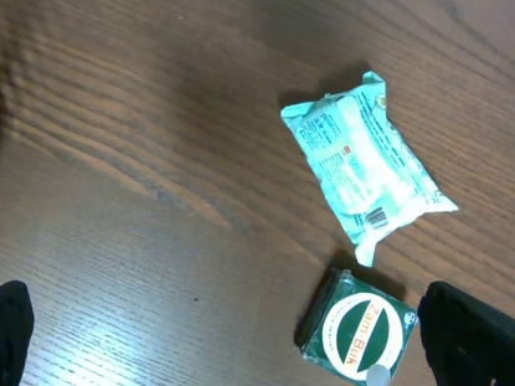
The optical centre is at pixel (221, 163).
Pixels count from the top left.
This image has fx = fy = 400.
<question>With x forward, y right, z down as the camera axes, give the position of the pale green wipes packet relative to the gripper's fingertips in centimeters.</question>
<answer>(17.7, 10.8, -1.5)</answer>
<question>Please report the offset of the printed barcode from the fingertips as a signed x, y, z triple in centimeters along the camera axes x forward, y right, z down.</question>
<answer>(17.6, 10.5, 0.4)</answer>
